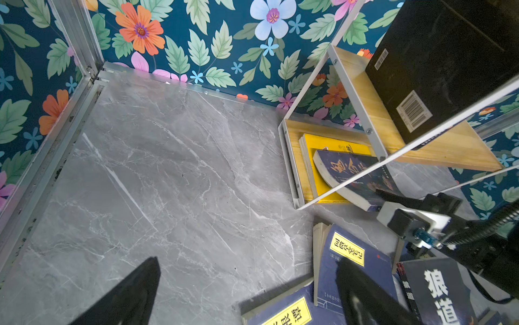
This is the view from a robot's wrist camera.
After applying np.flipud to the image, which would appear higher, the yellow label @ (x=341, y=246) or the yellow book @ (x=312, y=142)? The yellow label.
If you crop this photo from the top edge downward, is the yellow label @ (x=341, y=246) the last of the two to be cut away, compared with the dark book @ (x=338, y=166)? Yes.
